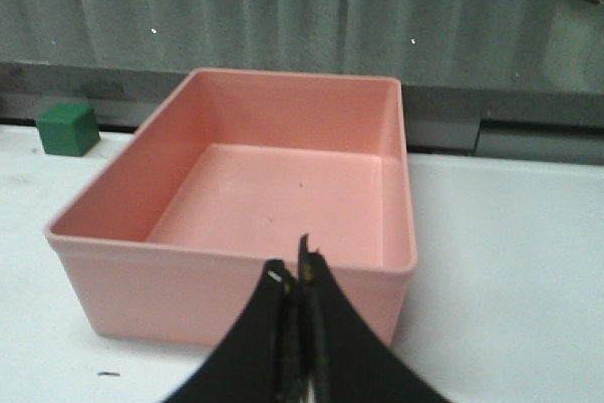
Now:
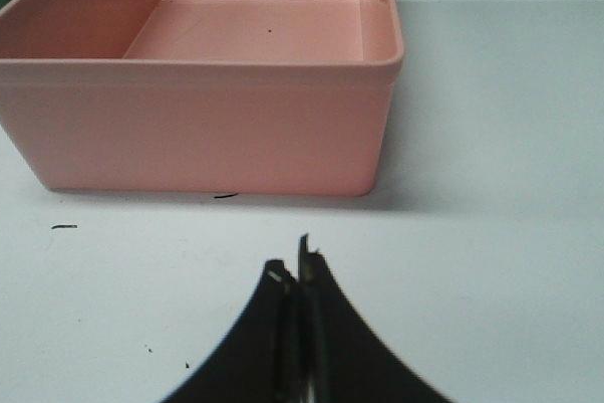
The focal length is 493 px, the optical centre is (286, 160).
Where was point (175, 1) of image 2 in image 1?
[220, 148]
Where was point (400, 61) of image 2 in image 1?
[413, 270]
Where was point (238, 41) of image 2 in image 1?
[272, 193]
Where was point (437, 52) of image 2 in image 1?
[450, 219]
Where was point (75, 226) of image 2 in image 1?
[118, 375]
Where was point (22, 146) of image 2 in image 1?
[84, 299]
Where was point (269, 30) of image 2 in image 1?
[300, 183]
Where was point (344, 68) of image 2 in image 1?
[365, 270]
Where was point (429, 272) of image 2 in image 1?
out of view
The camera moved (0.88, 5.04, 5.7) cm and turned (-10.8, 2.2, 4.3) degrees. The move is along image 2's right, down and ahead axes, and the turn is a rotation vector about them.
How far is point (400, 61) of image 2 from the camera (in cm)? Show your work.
Match in image 1: (413, 270)
Lens distortion: small
Without the rotation = (413, 270) rotated by (10.8, -2.2, -4.3) degrees = (395, 166)
Disparity in y = 166 − 61 = 105 px
Pixels from centre = 166 − 160 = 6 px
Depth = (focal length × move down − pixels from centre × move ahead) / disparity = (493 × 5.04 − 6 × 5.7) / 105 = (2484.72 − 34.2) / 105 = 2450.52 / 105 = 23.3 cm
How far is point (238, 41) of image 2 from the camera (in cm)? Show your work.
Match in image 1: (272, 193)
Lens distortion: small
Without the rotation = (272, 193) rotated by (10.8, -2.2, -4.3) degrees = (252, 101)
Disparity in y = 101 − 41 = 60 px
Pixels from centre = 101 − 160 = -59 px
Depth = (focal length × move down − pixels from centre × move ahead) / disparity = (493 × 5.04 − (-59) × 5.7) / 60 = (2484.72 − (-336.3)) / 60 = 2821.02 / 60 = 47.0 cm
